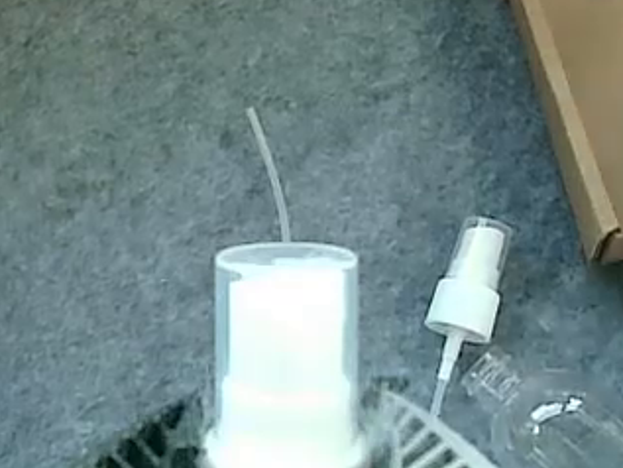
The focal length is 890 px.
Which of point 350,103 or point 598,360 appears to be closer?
point 598,360

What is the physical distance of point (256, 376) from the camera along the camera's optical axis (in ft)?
0.395

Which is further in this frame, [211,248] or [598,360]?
[211,248]

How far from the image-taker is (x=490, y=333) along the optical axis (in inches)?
12.23

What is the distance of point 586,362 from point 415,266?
6.7cm

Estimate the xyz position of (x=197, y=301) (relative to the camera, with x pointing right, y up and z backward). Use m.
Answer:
(-0.045, -0.027, -0.345)

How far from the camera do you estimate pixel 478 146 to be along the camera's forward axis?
339mm

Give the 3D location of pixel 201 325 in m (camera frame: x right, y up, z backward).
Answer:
(-0.043, -0.036, -0.342)

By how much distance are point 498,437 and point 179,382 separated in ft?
0.391

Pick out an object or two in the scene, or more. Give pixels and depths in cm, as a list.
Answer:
- box (557,73): 29.7 cm

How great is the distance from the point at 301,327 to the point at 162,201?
24.8cm

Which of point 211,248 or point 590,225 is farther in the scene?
point 211,248

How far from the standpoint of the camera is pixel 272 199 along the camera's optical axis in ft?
1.148

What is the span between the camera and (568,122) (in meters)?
0.291

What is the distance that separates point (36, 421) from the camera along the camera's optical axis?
1.132 feet

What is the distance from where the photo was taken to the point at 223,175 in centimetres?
35.7

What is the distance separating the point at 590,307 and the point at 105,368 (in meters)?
0.183

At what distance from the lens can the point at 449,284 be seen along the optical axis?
31.1 centimetres
